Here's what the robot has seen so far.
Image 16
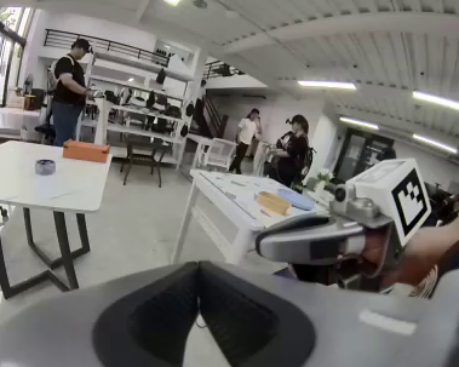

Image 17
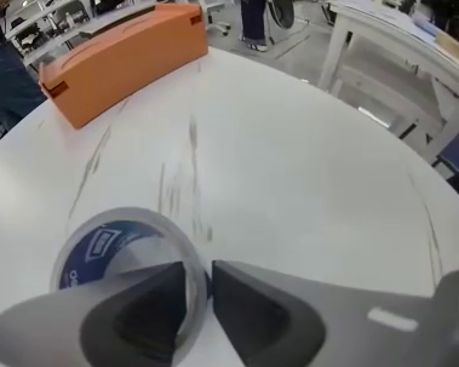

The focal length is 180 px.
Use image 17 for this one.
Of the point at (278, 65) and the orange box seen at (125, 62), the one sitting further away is the point at (278, 65).
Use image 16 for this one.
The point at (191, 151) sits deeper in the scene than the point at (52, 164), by 3.79 metres.
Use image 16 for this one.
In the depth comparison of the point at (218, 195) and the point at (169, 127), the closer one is the point at (218, 195).
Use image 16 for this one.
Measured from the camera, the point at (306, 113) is 5.33 metres away.
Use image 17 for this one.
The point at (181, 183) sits 0.15 metres from the camera.
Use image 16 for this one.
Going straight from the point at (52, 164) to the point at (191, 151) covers 3.86 metres.
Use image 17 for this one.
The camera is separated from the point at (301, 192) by 0.15 metres.
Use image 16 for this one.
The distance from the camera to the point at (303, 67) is 3.53 metres.
